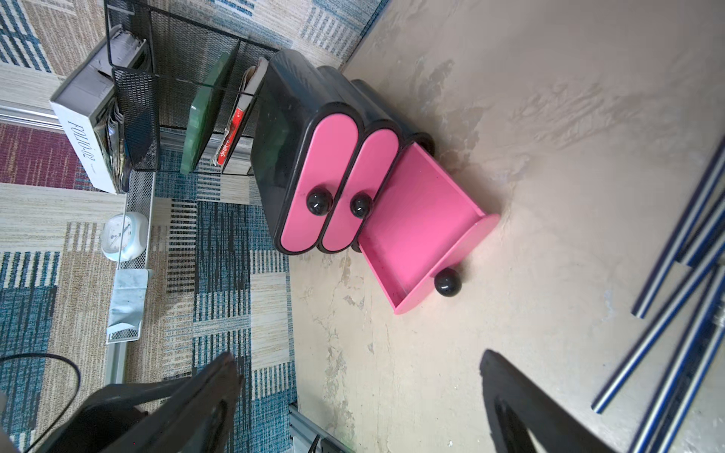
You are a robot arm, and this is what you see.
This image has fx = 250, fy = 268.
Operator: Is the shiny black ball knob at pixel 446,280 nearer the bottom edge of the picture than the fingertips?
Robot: No.
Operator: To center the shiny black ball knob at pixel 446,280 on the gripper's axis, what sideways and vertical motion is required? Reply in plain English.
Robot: To center the shiny black ball knob at pixel 446,280 on the tool axis, the gripper moves 10.0 cm to the right and 9.6 cm down.
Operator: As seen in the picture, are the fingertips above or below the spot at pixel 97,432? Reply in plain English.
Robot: The fingertips appear above the spot at pixel 97,432 in the picture.
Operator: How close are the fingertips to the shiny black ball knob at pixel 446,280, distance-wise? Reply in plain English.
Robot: The separation between the fingertips and the shiny black ball knob at pixel 446,280 measures 22.1 cm.
